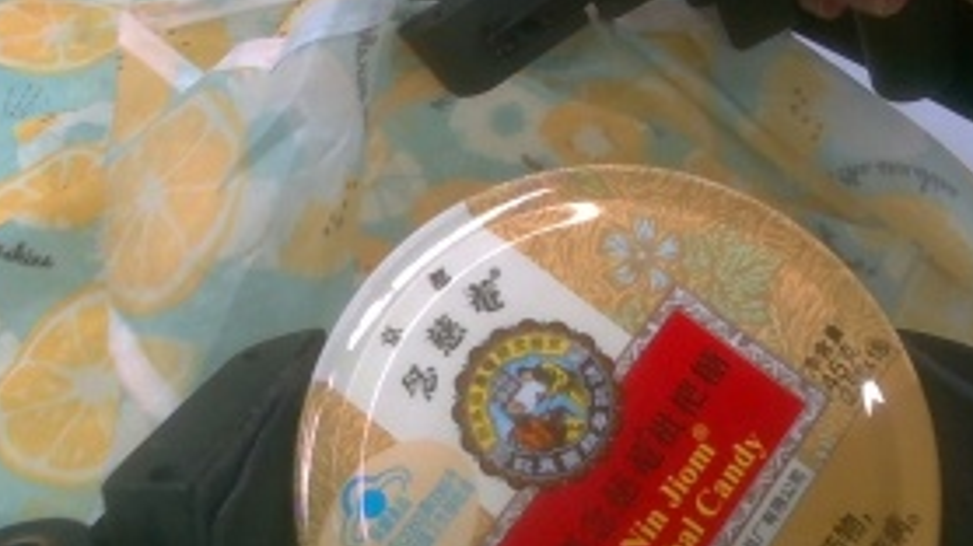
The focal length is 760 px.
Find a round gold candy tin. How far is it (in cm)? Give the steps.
Position in the image: (617, 481)
Opposite edges: (302, 456), (932, 456)
Apparent size = 932 − 302 = 630 px
Physical size ≈ 6.4 cm
Depth = focal length × physical size / apparent size = 760 × 6.4 / 630 = 7.7 cm
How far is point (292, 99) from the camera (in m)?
0.166
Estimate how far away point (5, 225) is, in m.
0.240
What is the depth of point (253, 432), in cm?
7.3
